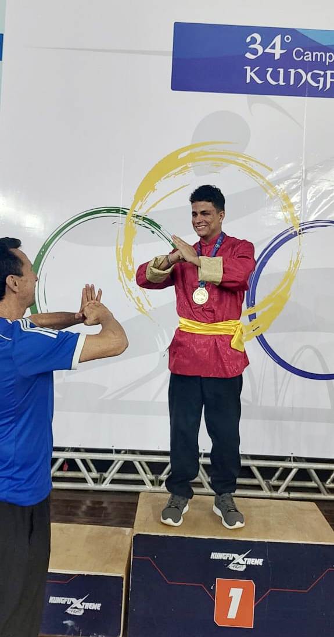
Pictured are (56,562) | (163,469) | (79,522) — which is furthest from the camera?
(163,469)

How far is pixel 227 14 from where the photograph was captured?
3.13m

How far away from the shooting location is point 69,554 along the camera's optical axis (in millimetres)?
2057

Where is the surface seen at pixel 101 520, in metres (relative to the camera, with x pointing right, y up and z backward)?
(-0.40, -1.23, -2.98)

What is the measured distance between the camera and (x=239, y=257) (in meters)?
2.06

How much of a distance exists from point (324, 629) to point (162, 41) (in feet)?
10.8

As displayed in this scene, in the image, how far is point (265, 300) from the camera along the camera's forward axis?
321 centimetres

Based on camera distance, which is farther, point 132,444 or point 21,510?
point 132,444

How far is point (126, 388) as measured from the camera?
3.25 meters

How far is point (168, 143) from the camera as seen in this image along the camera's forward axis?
3.19 meters

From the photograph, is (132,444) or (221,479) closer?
(221,479)

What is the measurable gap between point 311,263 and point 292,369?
70 centimetres

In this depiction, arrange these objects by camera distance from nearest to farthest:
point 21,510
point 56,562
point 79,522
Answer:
1. point 21,510
2. point 56,562
3. point 79,522

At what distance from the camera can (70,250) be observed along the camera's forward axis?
325cm

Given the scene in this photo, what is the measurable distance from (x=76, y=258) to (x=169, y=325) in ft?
2.49

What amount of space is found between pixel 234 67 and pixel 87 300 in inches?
88.9

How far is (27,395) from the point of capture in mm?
1395

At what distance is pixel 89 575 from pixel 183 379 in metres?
0.86

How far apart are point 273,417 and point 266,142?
5.82 feet

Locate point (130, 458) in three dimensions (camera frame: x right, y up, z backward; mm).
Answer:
(-245, -939, -3285)

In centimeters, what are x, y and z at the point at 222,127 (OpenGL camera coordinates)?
(36, 123, -317)

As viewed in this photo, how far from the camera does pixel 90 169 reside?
320cm

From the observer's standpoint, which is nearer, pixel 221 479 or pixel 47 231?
pixel 221 479
